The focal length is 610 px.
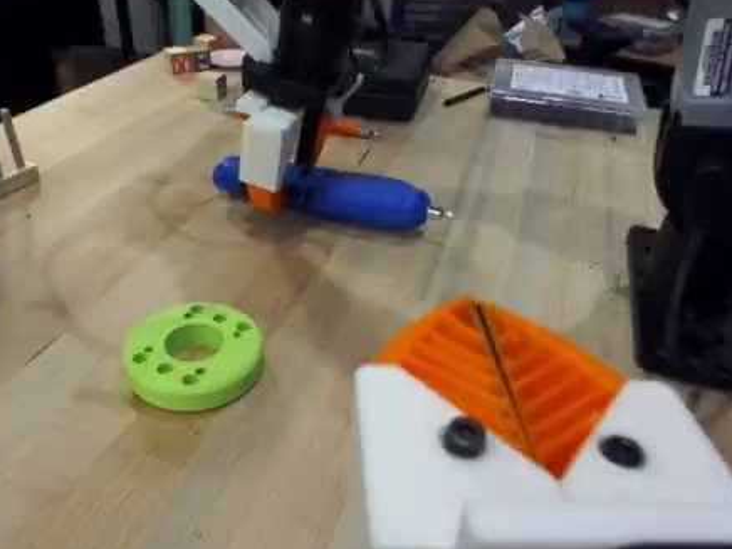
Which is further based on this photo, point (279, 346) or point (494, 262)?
point (494, 262)

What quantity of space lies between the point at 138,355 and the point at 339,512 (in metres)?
0.159

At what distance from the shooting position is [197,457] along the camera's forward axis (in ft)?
1.107

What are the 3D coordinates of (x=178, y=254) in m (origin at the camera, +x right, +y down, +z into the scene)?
(-0.157, -0.017, 0.503)

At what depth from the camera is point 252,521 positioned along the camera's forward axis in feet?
1.011

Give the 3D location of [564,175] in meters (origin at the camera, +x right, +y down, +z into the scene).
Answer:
(0.218, -0.109, 0.690)

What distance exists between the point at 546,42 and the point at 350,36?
0.850 m

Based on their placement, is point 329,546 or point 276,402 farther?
point 276,402

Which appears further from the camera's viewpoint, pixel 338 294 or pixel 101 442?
pixel 338 294

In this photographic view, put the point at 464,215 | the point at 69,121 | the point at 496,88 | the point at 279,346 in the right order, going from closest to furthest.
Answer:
the point at 279,346 → the point at 464,215 → the point at 69,121 → the point at 496,88

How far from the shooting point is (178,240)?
1.705 feet

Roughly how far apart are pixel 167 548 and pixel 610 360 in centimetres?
31.3

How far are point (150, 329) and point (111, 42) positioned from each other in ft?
8.232

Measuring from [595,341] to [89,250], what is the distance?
0.404 meters

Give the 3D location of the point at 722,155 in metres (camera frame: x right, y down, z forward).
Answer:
(0.225, -0.075, 0.402)

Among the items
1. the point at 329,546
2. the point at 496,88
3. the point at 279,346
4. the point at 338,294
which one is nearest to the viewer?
the point at 329,546

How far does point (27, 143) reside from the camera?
0.658 meters

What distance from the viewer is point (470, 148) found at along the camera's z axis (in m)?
0.734

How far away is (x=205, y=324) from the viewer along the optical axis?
1.323 feet

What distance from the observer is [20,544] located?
28.6 cm

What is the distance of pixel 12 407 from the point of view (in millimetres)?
355

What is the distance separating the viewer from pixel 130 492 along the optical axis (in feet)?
1.033

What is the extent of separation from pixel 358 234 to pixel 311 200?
0.052m
